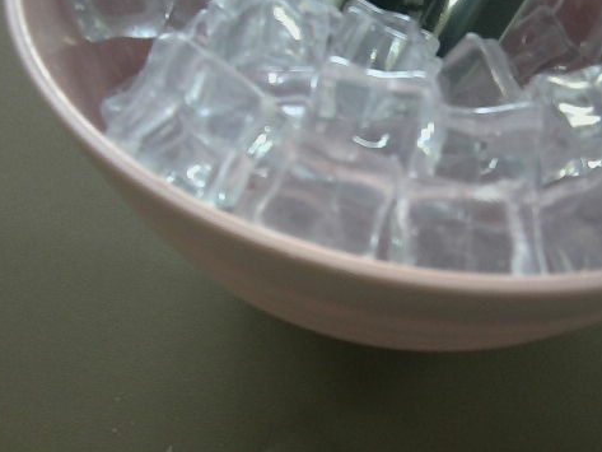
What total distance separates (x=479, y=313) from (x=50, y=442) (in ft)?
0.566

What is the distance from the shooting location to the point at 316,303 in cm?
10.4

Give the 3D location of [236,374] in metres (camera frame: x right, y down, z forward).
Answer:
(-0.022, 0.052, 0.211)

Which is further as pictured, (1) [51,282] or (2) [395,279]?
(1) [51,282]

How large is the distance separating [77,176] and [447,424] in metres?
0.170

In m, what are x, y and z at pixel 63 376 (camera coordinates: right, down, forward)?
(-0.083, 0.053, 0.216)

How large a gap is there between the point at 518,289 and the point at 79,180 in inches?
8.06

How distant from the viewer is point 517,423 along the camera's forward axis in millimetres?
199

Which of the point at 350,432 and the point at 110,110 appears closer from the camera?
the point at 110,110

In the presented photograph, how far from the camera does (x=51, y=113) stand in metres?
0.257

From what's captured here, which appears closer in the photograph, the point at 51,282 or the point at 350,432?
the point at 350,432

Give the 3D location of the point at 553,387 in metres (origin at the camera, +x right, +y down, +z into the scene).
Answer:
(0.087, 0.056, 0.202)

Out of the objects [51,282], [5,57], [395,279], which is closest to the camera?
[395,279]

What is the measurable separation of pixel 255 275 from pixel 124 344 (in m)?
0.133

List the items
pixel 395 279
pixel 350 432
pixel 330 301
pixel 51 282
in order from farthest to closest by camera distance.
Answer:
pixel 51 282
pixel 350 432
pixel 330 301
pixel 395 279

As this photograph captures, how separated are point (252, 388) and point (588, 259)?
13.0 cm

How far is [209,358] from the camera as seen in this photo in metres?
0.214

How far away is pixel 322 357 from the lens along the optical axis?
0.211 meters

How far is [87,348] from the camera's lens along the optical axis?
0.218 m

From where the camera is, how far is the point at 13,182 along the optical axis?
0.804 feet

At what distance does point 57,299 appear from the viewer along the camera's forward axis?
22.6 centimetres

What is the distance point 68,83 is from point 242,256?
0.075m

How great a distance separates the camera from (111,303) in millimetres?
224
